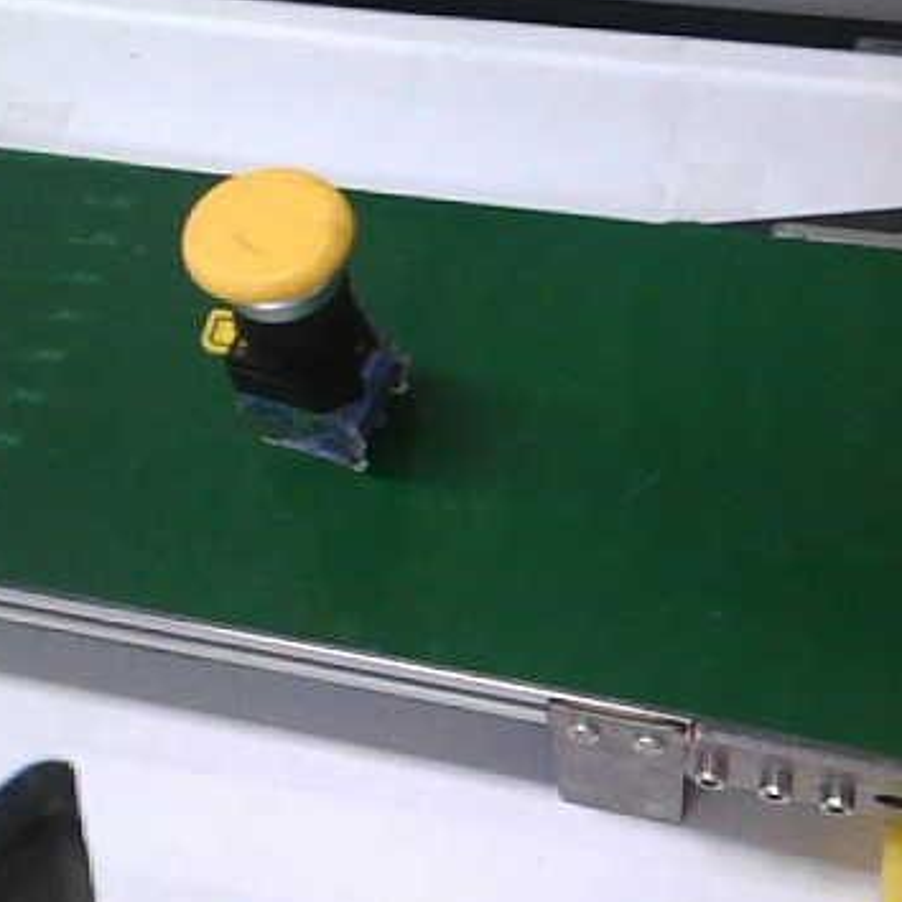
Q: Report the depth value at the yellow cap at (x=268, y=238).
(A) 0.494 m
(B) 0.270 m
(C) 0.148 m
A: B
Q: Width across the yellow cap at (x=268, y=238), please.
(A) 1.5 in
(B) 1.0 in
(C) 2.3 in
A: A
